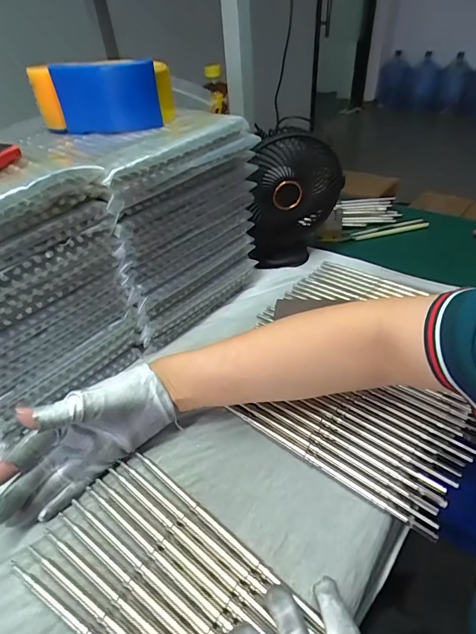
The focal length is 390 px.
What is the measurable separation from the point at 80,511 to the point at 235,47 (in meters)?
0.654

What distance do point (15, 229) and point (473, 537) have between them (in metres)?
1.019

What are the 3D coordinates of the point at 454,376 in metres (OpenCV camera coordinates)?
(0.142, 0.039, 0.257)

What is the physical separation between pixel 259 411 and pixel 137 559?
0.522 feet

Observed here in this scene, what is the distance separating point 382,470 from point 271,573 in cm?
12.2

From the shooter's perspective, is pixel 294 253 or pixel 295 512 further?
pixel 294 253

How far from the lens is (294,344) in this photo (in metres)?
0.327

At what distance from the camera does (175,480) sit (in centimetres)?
34.4

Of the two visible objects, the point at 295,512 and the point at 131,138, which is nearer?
the point at 295,512

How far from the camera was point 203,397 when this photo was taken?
35.0 centimetres

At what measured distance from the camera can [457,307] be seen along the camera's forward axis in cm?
26.1

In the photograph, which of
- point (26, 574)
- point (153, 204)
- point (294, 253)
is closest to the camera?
point (26, 574)

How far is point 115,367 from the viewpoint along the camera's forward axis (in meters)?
0.453

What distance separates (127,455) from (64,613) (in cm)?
12.1

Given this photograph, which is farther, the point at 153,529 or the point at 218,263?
the point at 218,263

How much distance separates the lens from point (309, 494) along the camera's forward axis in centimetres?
32.2

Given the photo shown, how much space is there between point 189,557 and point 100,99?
42.5 centimetres

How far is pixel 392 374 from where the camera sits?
0.312 m

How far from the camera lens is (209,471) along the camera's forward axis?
34.7 cm

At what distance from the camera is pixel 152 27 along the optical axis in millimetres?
881

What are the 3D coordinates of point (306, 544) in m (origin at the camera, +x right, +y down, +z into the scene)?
(0.051, 0.170, 0.294)

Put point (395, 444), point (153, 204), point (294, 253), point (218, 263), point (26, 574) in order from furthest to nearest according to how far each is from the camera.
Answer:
point (294, 253), point (218, 263), point (153, 204), point (395, 444), point (26, 574)

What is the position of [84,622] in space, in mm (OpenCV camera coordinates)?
(-104, 207, 266)
